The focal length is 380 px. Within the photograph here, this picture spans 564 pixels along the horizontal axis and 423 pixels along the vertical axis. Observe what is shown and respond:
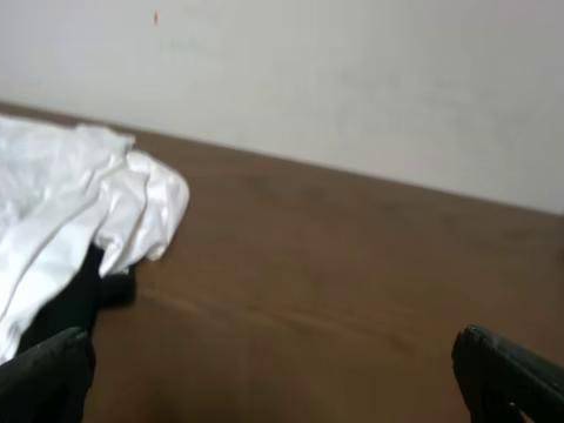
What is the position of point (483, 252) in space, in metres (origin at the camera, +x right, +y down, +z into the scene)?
(0.266, 0.054, 0.505)

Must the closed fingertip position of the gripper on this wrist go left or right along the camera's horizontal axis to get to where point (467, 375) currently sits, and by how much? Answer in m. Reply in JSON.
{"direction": "right", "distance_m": 0.047}

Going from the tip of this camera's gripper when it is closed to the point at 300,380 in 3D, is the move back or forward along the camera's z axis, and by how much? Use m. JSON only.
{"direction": "forward", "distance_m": 0.193}

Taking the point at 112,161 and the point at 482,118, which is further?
the point at 482,118

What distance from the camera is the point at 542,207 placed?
0.657 meters

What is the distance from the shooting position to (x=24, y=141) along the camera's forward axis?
1.530 ft

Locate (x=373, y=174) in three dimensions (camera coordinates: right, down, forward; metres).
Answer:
(0.151, -0.061, 0.637)

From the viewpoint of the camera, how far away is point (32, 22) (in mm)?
536

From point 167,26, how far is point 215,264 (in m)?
0.362

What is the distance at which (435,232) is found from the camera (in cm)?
52.5

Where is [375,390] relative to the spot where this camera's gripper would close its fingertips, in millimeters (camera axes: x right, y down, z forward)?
(75, 105, 199)

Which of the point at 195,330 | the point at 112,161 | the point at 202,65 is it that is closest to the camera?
the point at 195,330

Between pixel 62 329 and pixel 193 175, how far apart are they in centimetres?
28.3

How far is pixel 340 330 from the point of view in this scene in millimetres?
338

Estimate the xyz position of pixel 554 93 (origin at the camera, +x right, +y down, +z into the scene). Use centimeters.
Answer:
(39.9, -17.3, 56.0)

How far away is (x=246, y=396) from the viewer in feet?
0.877

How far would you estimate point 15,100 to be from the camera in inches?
23.44

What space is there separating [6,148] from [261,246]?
0.324 meters

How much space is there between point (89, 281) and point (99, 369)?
74 mm

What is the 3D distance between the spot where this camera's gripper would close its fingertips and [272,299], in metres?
0.263

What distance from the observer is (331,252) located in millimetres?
435

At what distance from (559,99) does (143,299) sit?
0.629 metres

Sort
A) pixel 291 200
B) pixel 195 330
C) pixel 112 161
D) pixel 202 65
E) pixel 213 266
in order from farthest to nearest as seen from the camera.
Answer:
pixel 202 65 > pixel 291 200 > pixel 112 161 > pixel 213 266 > pixel 195 330

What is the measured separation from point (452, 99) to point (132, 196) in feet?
1.544

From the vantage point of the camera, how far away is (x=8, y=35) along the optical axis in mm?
546

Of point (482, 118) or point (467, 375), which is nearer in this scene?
point (467, 375)

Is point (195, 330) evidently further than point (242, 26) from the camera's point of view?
No
